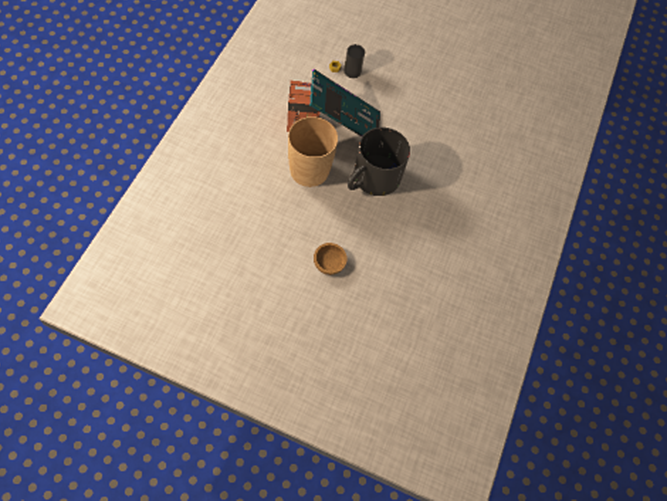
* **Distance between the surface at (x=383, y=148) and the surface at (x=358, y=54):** 7 in
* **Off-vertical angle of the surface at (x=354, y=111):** 53 deg
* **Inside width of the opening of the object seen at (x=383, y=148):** 3 in
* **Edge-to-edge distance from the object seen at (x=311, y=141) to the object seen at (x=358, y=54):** 7 in
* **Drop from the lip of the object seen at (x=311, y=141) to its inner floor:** 4 in
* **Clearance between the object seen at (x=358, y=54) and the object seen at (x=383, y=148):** 7 in
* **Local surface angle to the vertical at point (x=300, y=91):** 90 deg
